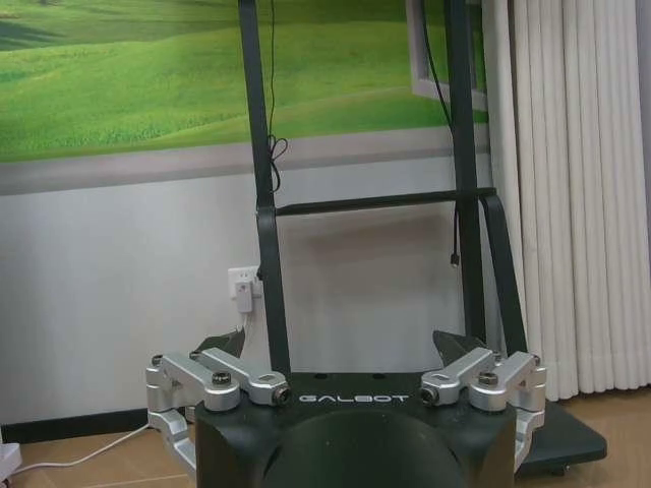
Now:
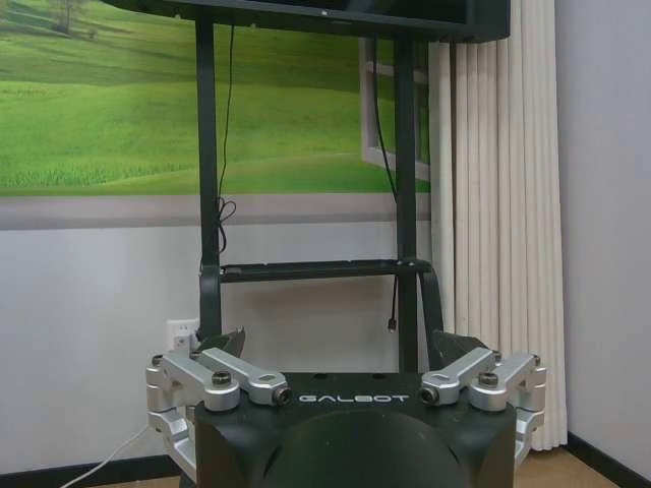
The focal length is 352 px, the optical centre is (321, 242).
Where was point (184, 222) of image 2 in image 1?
[238, 170]
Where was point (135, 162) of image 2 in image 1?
[186, 114]
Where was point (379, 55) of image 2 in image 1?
out of view
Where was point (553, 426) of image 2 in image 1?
[640, 365]
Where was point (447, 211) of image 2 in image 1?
[509, 138]
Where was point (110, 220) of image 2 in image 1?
[167, 173]
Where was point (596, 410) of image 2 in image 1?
out of view
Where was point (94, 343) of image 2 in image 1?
[162, 293]
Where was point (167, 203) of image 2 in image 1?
[220, 153]
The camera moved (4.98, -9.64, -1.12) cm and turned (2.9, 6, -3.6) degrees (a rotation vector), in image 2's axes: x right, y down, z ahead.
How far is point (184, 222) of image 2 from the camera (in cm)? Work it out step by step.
Same point in image 1: (238, 170)
Lens distortion: small
Without the rotation = (238, 170) rotated by (-2.9, -6, 3.6) degrees = (203, 180)
Disparity in y = 180 − 222 = -42 px
Pixels from centre = 180 − 242 = -62 px
Depth = (focal length × move down − pixels from centre × move ahead) ÷ disparity = (352 × (-9.64) − (-62) × (-1.12)) ÷ (-42) = (-3393.28 − 69.44) ÷ (-42) = -3462.72 ÷ (-42) = 82.4 cm
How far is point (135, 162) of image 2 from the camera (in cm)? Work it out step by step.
Same point in image 1: (186, 114)
Lens distortion: small
Without the rotation = (186, 114) rotated by (-2.9, -6, 3.6) degrees = (153, 119)
Disparity in y = 119 − 162 = -43 px
Pixels from centre = 119 − 242 = -123 px
Depth = (focal length × move down − pixels from centre × move ahead) ÷ disparity = (352 × (-9.64) − (-123) × (-1.12)) ÷ (-43) = (-3393.28 − 137.76) ÷ (-43) = -3531.04 ÷ (-43) = 82.1 cm
